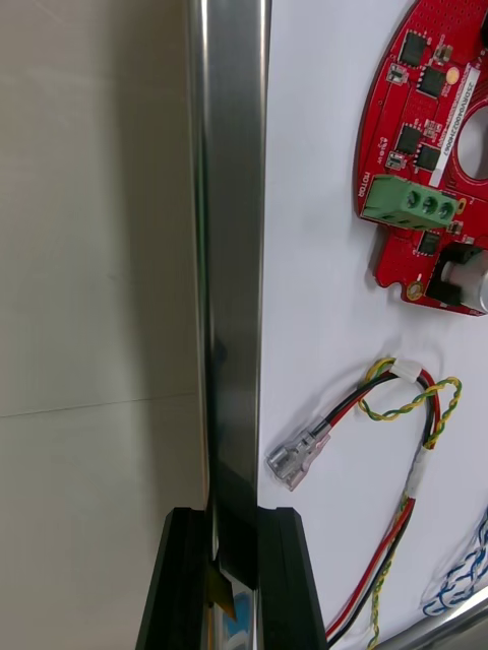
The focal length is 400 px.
Prompt: Depth estimate for the spot at pixel (x=80, y=42), please. Give it in cm. Roughly is fine.
Response: 10

Prompt: Depth estimate for the spot at pixel (x=273, y=340), please. Give it in cm. Roughly is fine.
Response: 15

Prompt: Depth estimate for the round red circuit board at (x=427, y=152), please. Give it in cm. Roughly is fine.
Response: 13

Prompt: Depth estimate for the spot at pixel (x=385, y=588), please. Give it in cm. Roughly is fine.
Response: 23

